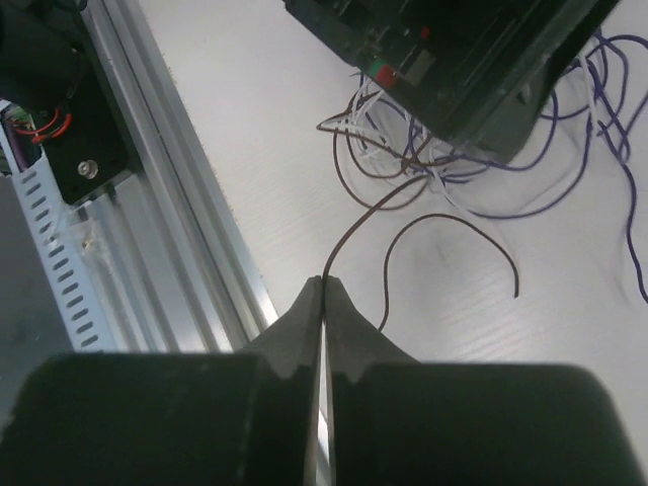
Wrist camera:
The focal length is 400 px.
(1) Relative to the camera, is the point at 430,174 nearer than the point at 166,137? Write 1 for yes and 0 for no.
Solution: 1
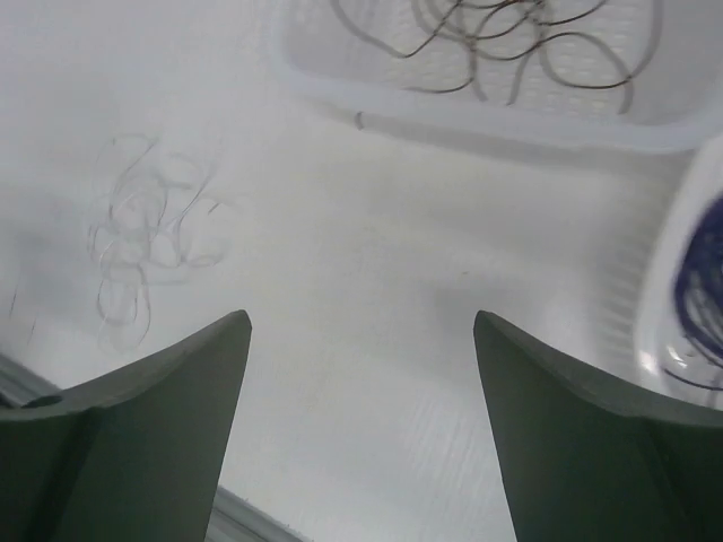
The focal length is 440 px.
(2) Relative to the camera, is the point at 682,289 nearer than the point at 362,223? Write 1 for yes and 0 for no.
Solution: 1
